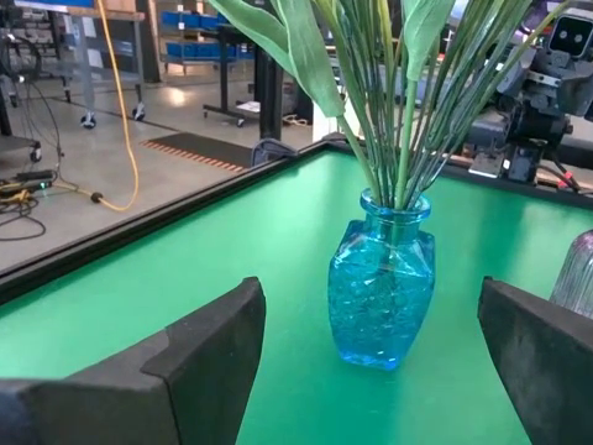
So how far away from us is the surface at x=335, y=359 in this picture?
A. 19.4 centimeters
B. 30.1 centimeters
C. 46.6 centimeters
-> B
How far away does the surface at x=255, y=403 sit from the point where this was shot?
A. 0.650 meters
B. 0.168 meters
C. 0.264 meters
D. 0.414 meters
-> C
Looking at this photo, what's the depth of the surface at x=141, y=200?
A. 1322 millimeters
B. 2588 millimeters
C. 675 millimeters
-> B
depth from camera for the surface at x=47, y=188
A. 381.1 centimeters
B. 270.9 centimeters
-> B
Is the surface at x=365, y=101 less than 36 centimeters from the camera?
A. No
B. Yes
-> B
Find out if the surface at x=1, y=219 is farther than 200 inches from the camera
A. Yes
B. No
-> B
